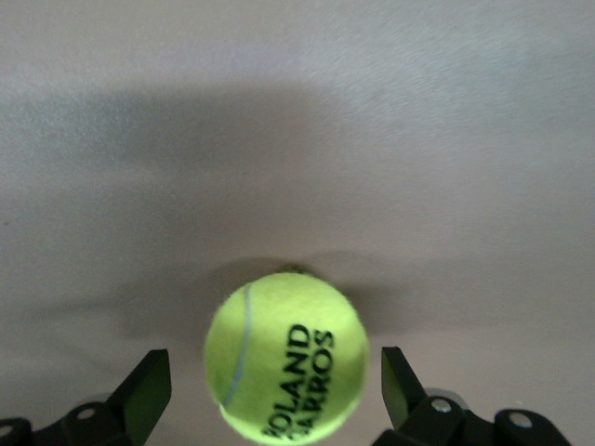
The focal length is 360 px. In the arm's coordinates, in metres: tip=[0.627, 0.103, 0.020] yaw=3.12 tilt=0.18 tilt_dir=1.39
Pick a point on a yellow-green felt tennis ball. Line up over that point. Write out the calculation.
Yellow-green felt tennis ball: at (285, 356)
Going straight down, the gripper lands at: (276, 355)
Error right in the image ≈ 0.007 m
Error up in the image ≈ 0.026 m
Image right, in the arm's axes = (cos(yaw), sin(yaw)) = (cos(3.12), sin(3.12)) = (-1.000, 0.022)
Image up, in the arm's axes = (-sin(yaw), cos(yaw)) = (-0.022, -1.000)
Move = error right * image right + error up * image up = 0.007 * (-1.000, 0.022) + 0.026 * (-0.022, -1.000) = (-0.008, -0.026) m
Target = tip + move = (0.627, 0.103) + (-0.008, -0.026) = (0.619, 0.077) m
Length of the move = sqrt((-0.008)^2 + (-0.026)^2) = 0.027 m
Lined up before the move (within 0.02 m)? 0.027 >= 0.02, so no
